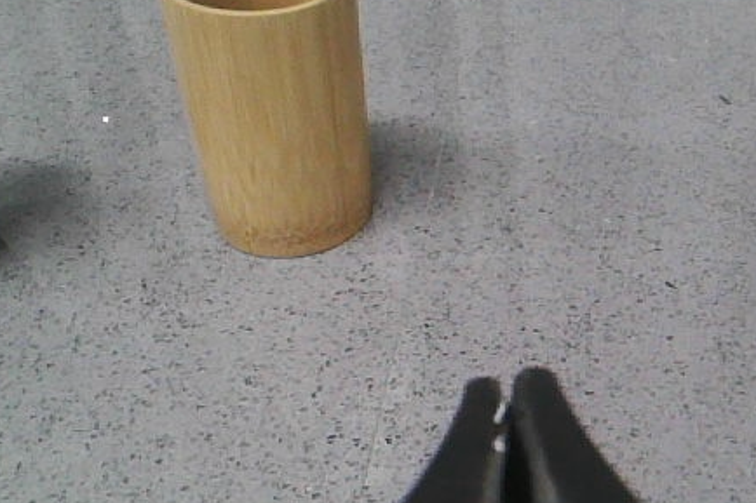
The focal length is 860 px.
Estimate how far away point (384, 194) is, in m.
0.447
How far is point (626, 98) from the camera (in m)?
0.531
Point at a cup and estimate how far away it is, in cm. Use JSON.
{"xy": [260, 14], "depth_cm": 32.3}
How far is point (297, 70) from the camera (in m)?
0.343
